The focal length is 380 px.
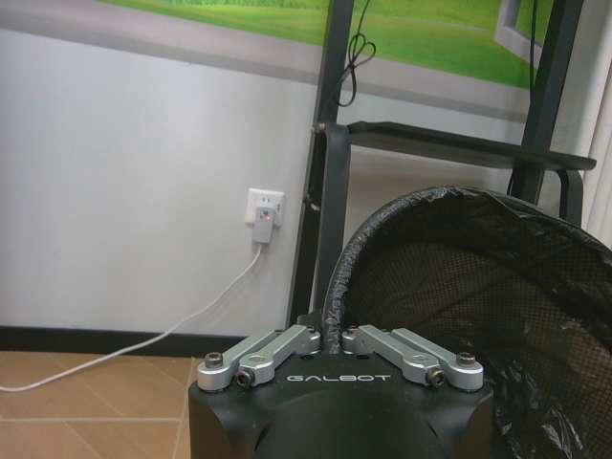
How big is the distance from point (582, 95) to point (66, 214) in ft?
3.977

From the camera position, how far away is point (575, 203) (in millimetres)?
769

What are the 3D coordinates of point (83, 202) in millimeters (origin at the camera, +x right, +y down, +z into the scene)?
(-493, -73, 825)

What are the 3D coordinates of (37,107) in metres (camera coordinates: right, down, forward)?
(-0.559, -0.265, 0.774)

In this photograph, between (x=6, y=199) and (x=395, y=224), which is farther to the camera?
(x=6, y=199)

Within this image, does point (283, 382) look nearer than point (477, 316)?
Yes

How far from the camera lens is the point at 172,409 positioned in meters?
0.740

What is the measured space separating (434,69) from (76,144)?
83.9 centimetres

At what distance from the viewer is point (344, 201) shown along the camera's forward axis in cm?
64.6

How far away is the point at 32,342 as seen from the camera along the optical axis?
0.855 meters

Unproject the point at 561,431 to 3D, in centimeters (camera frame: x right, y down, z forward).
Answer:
(15.7, 12.1, 23.0)

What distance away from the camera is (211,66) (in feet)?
2.691

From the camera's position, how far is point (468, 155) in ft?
2.452

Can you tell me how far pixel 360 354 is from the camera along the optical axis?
15.9 centimetres

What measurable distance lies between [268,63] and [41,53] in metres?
0.459

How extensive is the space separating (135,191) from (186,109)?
0.217 meters

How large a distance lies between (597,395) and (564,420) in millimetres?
24

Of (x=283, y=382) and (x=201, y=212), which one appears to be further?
(x=201, y=212)

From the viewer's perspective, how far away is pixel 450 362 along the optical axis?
5.31 inches

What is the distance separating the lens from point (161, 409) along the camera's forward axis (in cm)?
73.5

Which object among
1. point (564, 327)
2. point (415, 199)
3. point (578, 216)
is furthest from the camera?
point (578, 216)

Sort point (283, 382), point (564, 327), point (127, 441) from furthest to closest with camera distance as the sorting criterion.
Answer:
1. point (127, 441)
2. point (564, 327)
3. point (283, 382)

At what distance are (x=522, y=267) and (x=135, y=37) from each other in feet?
2.794
